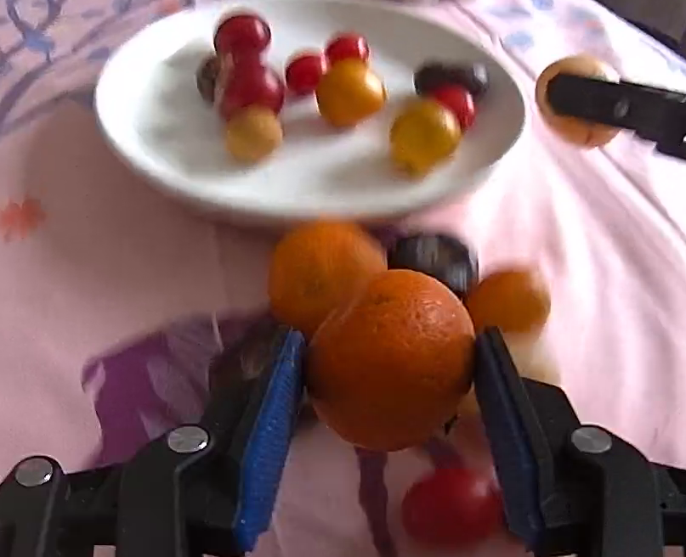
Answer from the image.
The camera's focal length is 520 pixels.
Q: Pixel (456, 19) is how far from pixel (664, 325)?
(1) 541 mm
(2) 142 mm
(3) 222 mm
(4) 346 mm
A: (4)
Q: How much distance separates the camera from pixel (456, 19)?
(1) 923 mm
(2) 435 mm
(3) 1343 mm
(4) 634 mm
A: (2)
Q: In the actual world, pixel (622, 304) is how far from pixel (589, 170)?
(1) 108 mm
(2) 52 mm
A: (1)
